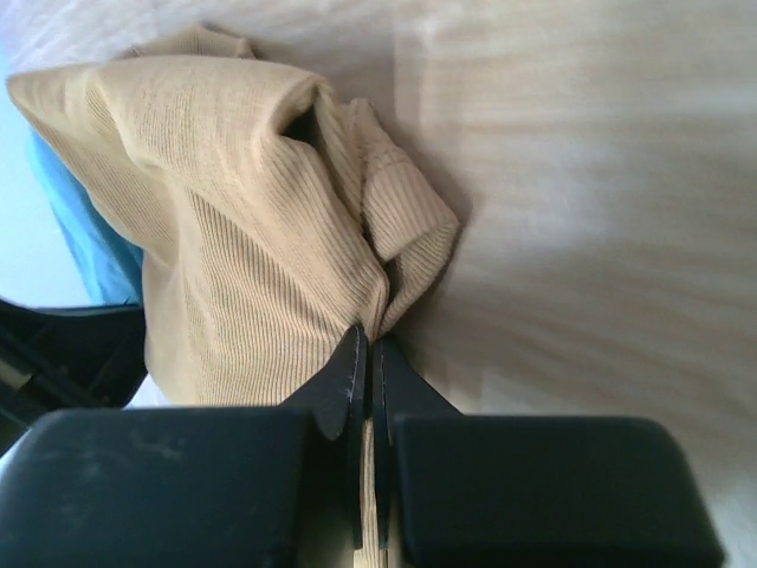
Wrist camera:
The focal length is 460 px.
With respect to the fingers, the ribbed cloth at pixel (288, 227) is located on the left.
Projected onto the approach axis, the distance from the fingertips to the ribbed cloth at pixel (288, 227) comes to ten millimetres.
